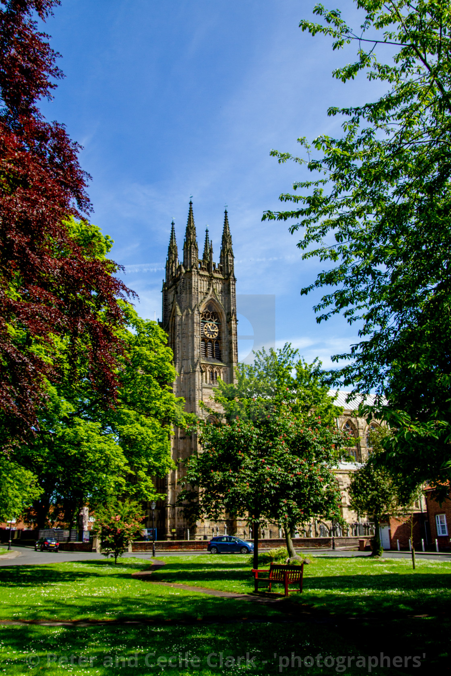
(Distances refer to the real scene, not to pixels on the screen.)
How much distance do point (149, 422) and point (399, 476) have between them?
997cm

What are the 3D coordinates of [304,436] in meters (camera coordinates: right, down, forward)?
(2.89, 3.63, 17.23)

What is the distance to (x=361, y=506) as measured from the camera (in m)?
26.3

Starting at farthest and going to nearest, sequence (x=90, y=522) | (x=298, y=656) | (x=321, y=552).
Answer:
(x=90, y=522) → (x=321, y=552) → (x=298, y=656)

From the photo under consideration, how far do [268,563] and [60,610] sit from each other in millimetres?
11460

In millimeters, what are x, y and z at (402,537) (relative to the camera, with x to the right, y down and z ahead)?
(12567, 14165, 33219)

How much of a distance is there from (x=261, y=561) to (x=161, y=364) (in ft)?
30.6

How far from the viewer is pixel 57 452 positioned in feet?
49.7

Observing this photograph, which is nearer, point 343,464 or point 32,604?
point 32,604

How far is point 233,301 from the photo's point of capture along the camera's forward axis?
201 feet

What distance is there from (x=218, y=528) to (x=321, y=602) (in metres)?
39.4

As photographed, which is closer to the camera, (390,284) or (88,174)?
(390,284)

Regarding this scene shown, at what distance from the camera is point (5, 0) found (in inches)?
323

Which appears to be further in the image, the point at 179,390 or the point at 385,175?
the point at 179,390

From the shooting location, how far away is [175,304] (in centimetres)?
5900

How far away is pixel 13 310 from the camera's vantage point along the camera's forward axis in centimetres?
707

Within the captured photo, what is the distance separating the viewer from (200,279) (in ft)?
200

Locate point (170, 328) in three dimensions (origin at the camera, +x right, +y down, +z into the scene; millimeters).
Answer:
(-7136, -1229, 60875)

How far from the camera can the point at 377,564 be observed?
2092 cm

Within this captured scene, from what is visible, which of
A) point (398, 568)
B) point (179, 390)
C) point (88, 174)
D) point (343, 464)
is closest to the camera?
point (88, 174)

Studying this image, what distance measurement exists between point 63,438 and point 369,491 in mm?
17752

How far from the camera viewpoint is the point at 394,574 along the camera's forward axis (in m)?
16.3

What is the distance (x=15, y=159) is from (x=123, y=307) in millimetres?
12988
